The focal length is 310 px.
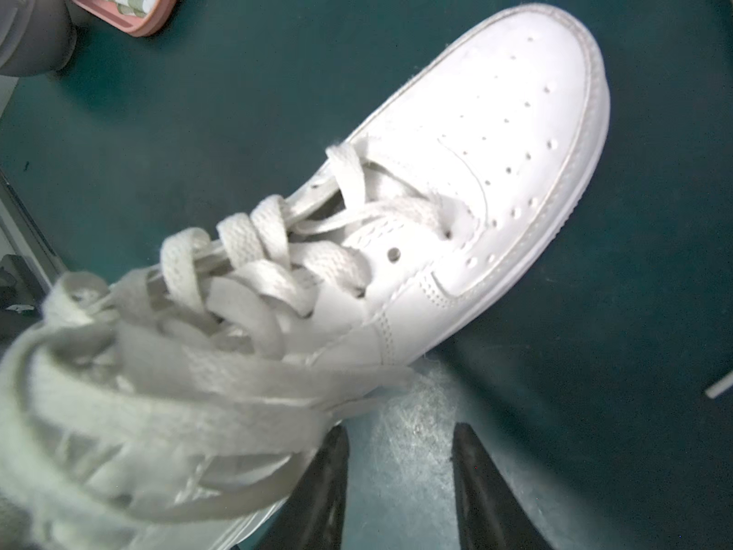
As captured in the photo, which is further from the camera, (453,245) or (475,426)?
(475,426)

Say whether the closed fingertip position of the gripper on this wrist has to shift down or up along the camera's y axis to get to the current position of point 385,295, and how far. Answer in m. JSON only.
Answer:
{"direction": "up", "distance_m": 0.043}

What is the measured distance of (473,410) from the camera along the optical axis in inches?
5.43

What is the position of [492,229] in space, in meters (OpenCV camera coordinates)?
(0.045, -0.015, 0.105)

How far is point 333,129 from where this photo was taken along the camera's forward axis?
0.614 feet

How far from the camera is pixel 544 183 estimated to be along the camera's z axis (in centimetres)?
9.8

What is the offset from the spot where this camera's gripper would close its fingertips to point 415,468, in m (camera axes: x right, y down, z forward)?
(0.016, 0.036, 0.051)

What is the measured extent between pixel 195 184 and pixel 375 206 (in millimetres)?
184

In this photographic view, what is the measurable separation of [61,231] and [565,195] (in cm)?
40.4

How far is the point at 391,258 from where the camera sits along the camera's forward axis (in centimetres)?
11.0

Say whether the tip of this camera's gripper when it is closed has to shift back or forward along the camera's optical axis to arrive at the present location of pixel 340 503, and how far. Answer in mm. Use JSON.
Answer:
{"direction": "back", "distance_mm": 28}

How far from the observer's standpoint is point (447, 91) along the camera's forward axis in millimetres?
115

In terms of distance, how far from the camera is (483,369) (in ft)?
0.452

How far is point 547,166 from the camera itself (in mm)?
98

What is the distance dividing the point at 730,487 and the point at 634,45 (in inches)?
6.51

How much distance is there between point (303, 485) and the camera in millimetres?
70

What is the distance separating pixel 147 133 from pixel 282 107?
0.452 feet

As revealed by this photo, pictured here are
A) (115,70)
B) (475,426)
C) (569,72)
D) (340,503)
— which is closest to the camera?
(340,503)

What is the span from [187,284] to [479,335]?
11.7 centimetres

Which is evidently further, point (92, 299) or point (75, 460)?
point (92, 299)

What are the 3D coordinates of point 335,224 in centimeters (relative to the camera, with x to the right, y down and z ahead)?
(-1.0, -1.7, 10.9)

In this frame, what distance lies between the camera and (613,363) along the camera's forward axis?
0.117 m

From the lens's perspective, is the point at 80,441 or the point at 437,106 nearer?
the point at 80,441

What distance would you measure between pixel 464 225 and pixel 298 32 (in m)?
0.188

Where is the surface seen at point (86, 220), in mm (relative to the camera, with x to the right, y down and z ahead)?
(-244, -45, 289)

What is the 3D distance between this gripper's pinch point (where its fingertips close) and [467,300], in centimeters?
5.2

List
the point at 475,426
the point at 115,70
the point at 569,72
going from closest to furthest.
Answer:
the point at 569,72 → the point at 475,426 → the point at 115,70
